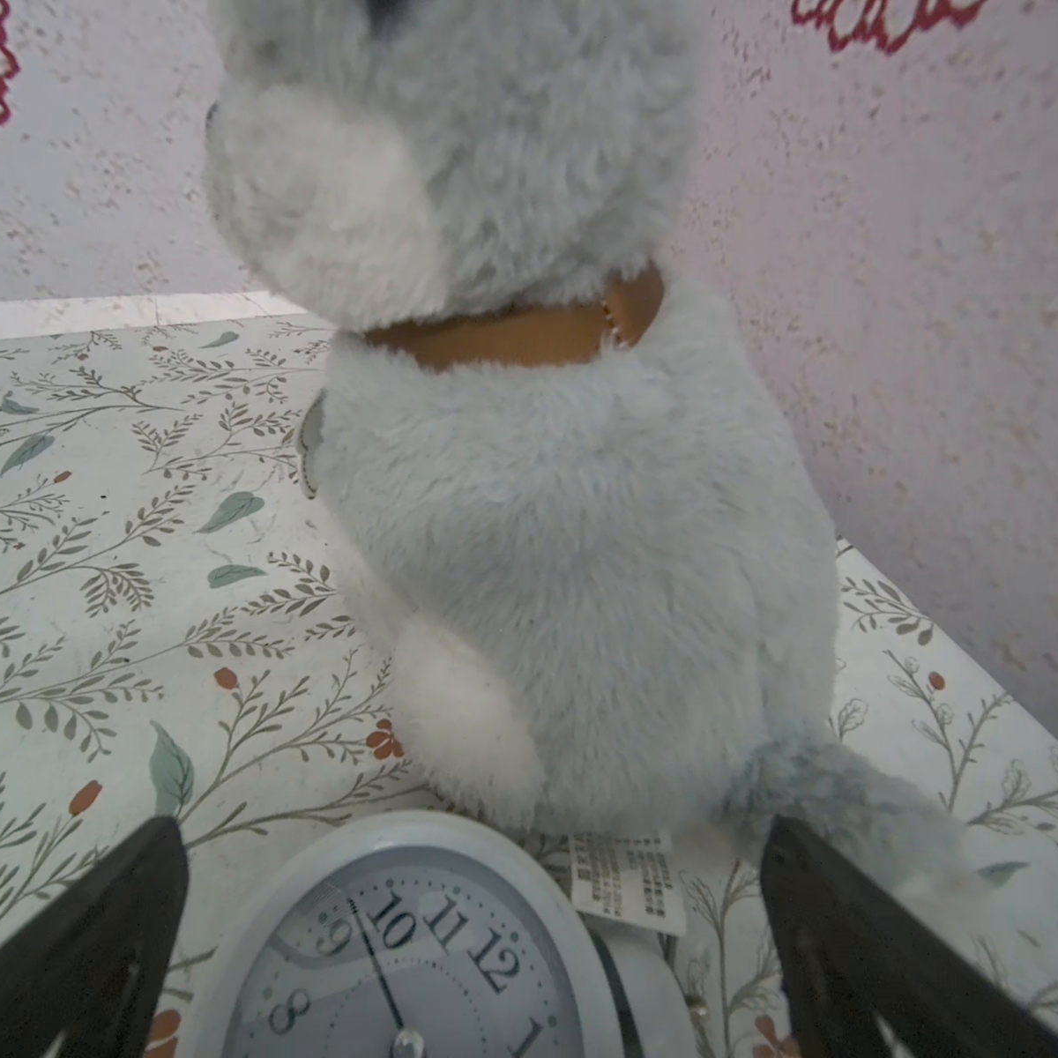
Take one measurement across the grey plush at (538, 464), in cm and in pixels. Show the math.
Physical size ~ 10.4 cm
Edges: (340, 528), (765, 391)
Size in the image = sqrt((765 - 340)**2 + (528 - 391)**2) = 447 px
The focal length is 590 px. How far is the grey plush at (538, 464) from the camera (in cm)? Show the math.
Distance = focal length * physical size / size in the image = 590 * 10.4 / 447 = 13.7 cm
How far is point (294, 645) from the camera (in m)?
0.225
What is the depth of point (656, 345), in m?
0.128
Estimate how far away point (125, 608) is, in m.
0.233
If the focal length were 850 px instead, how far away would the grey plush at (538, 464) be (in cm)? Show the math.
Distance = focal length * physical size / size in the image = 850 * 10.4 / 447 = 19.8 cm
